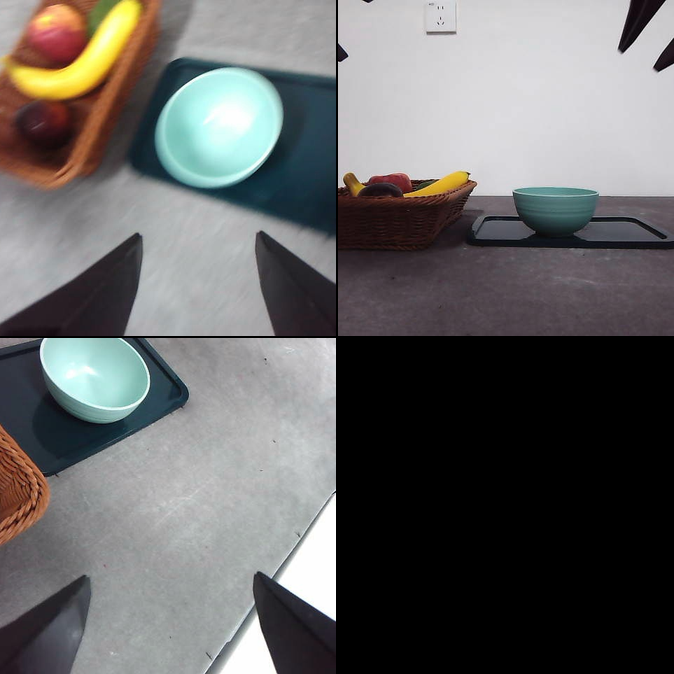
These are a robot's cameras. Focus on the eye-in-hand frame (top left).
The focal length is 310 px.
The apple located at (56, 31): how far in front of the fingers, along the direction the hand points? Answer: 338 mm
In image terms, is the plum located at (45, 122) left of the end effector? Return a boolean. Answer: true
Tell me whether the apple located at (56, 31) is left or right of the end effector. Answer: left
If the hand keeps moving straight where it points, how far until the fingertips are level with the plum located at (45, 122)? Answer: 264 mm
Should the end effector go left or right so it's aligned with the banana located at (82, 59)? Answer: left
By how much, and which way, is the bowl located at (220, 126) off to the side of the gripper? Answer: right by 26 mm
